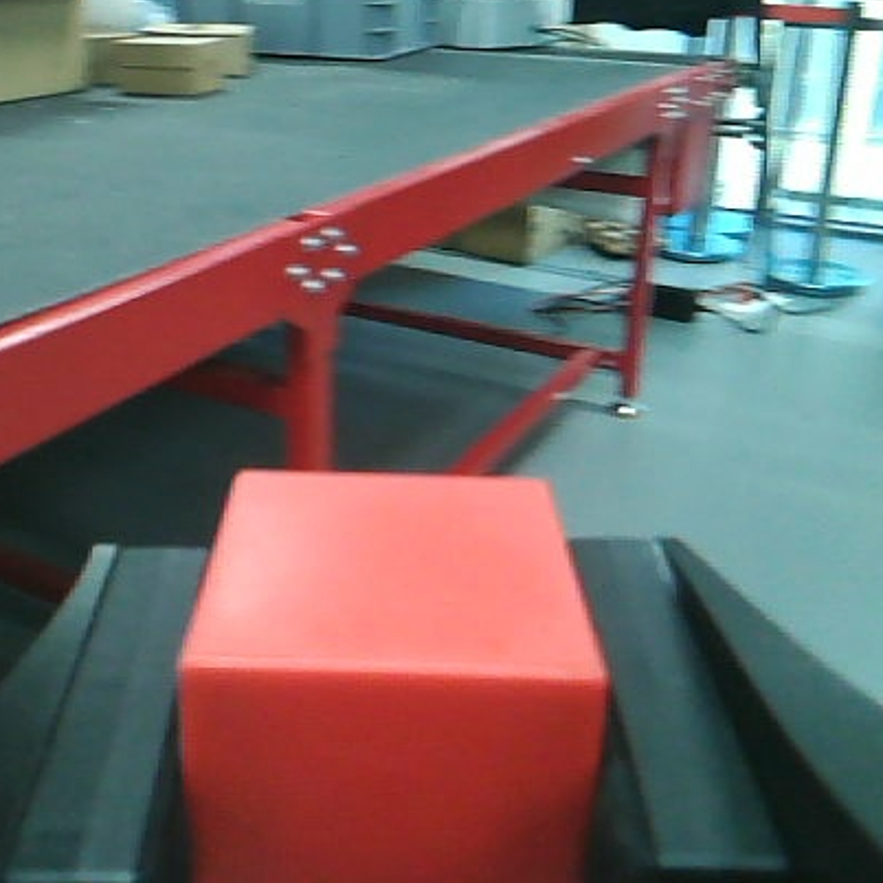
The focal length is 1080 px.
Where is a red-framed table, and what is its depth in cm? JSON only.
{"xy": [3, 249], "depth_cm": 105.6}
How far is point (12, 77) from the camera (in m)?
1.862
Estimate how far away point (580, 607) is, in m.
0.095
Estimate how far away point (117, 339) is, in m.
0.948
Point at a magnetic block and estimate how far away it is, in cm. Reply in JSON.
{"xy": [396, 673], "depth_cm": 8.5}
